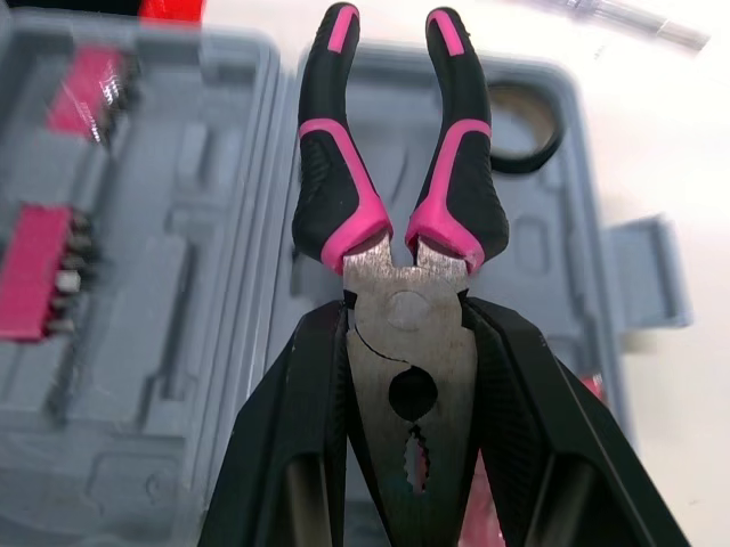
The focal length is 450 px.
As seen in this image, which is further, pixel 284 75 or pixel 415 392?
pixel 284 75

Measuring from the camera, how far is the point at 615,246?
0.157m

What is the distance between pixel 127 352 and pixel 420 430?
10.7cm

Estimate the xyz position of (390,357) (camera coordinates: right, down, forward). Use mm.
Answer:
(5, 15, 78)

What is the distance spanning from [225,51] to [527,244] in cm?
14.4

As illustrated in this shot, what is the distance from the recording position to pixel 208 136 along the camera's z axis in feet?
0.571

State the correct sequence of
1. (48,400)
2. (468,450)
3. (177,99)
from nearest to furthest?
(468,450), (48,400), (177,99)

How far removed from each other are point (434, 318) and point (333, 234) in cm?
2.6

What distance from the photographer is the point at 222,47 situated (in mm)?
181

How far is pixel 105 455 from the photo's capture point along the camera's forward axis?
5.14 inches

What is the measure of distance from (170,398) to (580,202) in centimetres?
16.0

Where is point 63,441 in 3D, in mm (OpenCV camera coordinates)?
(-90, 50, 132)

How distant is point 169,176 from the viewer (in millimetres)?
167

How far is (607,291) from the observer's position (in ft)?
0.496

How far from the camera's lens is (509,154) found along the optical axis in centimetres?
17.3

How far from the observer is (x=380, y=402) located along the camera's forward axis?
0.249 ft

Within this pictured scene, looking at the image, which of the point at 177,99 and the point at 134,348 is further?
the point at 177,99

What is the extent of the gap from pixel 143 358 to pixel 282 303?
0.153 feet

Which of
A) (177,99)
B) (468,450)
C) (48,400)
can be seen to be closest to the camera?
(468,450)

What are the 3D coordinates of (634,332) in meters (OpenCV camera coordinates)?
(0.098, 0.021, 0.156)

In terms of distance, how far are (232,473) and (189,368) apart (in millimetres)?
88

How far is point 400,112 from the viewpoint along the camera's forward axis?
18.3cm

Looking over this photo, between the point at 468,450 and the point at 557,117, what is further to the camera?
the point at 557,117
